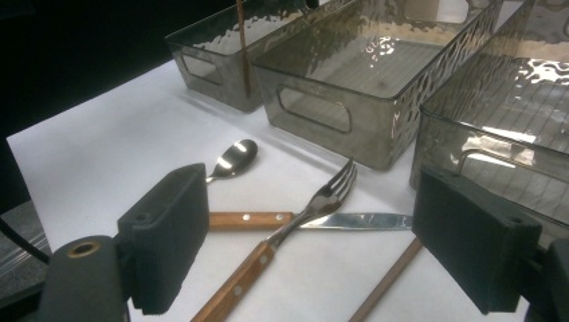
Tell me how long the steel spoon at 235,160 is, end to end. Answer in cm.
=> 5.2 cm.
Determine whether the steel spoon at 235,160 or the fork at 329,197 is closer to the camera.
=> The fork.
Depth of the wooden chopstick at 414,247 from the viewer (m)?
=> 0.200 m.
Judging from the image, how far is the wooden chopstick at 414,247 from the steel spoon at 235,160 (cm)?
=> 17.3 cm.
